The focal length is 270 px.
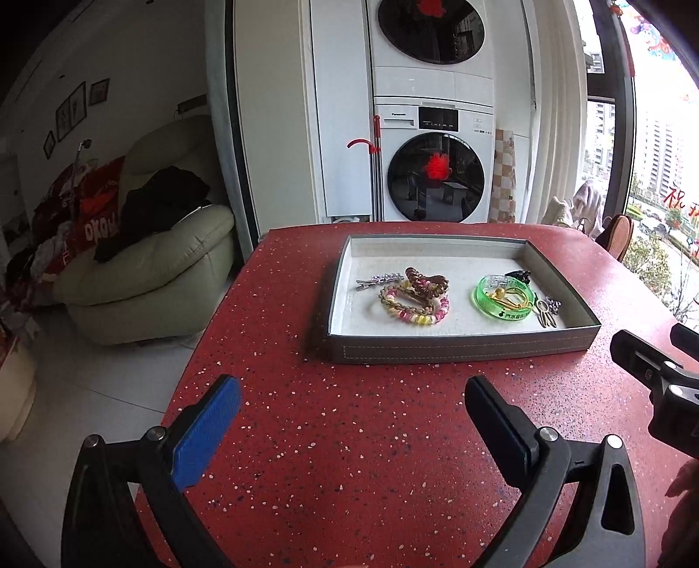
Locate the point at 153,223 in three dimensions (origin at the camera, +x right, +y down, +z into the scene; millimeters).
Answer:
(-820, -314, 862)

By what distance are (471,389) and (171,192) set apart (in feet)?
4.27

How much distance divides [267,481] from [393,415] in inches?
4.31

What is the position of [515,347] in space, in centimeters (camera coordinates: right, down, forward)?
(15.1, 4.5, 21.4)

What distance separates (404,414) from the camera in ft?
0.64

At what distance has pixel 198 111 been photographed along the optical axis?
4.281ft

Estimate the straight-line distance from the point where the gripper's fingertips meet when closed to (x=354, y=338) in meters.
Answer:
0.09

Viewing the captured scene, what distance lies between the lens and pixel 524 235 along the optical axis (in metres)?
0.46

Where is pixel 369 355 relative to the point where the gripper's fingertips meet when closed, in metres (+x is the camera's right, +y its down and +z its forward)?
(0.015, 0.015, 0.100)

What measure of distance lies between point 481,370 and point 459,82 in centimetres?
129.6

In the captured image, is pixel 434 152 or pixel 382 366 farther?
pixel 434 152

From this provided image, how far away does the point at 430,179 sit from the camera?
1.18 metres

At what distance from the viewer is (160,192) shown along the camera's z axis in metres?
0.91

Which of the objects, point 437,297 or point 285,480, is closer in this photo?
point 285,480

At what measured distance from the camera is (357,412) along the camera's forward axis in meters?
0.20

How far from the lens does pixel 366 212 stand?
1332 millimetres

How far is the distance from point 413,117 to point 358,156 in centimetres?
32.4

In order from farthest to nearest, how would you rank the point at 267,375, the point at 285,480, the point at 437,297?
the point at 437,297
the point at 267,375
the point at 285,480

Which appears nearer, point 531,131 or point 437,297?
point 437,297

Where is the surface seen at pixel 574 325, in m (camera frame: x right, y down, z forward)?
(0.267, 0.031, 0.241)

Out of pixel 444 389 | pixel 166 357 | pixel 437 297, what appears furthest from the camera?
pixel 166 357

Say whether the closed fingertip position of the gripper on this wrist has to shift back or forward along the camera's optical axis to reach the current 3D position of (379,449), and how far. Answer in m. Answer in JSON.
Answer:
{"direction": "forward", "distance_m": 0.042}

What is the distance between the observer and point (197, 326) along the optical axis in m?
0.92

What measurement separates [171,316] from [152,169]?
892 mm

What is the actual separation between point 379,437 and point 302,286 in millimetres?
229

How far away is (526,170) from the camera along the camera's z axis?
3.997 ft

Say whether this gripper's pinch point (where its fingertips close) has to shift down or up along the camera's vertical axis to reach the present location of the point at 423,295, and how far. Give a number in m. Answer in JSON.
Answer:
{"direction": "up", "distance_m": 0.039}
